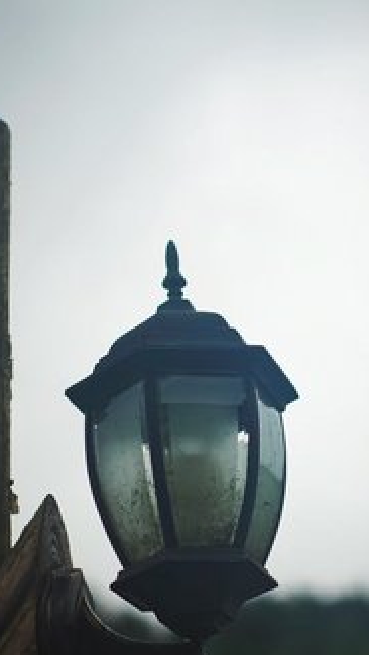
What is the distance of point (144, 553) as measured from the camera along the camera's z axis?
2.92 metres

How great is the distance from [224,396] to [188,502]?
0.94 feet

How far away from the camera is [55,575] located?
2691 millimetres

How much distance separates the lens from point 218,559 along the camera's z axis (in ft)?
9.32

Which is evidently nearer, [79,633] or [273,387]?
[79,633]

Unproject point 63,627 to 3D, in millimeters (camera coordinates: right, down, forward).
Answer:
(-251, 621, 2592)

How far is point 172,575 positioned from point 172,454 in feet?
0.92

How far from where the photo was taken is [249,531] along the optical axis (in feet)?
9.61

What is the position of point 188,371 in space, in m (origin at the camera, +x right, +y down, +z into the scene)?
(0.01, 0.11, 3.02)

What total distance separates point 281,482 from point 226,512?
275 millimetres

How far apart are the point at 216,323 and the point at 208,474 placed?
463mm

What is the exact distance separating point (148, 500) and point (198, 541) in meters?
0.15

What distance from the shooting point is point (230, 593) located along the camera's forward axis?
289 centimetres

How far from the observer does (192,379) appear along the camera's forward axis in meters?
3.03

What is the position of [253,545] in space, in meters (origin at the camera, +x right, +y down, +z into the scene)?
(0.16, 0.51, 2.96)

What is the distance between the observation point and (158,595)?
9.36 ft

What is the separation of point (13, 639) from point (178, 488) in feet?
1.74

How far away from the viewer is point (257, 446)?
9.81 feet

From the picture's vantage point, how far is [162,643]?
8.89 ft
